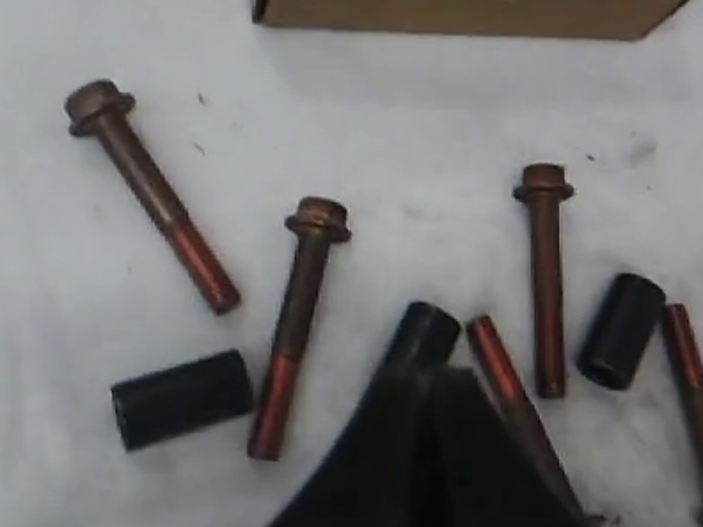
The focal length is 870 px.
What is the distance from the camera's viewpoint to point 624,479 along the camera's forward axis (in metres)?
0.270

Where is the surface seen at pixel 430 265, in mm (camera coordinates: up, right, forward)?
(-1, 25, 274)

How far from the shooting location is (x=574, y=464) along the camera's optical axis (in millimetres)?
268

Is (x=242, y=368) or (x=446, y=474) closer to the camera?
(x=446, y=474)

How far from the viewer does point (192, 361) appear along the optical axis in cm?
25.2

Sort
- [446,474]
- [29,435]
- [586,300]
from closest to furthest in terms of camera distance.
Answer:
[446,474] < [29,435] < [586,300]

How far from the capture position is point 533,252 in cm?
27.8

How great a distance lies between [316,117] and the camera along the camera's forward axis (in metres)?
0.279

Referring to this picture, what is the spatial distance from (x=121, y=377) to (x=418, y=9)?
0.142 meters

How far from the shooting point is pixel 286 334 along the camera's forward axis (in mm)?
249

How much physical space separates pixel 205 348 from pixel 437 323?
0.066m

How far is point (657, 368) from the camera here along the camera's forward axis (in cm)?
28.2

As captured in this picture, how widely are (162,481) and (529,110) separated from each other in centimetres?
16.6

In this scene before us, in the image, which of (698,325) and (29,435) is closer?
(29,435)

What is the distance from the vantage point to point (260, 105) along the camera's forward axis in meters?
0.276

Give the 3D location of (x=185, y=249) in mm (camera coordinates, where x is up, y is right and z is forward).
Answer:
(4, -46, 250)

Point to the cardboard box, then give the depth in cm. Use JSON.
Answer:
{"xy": [469, 2], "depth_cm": 27.1}

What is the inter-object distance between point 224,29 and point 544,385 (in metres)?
0.151
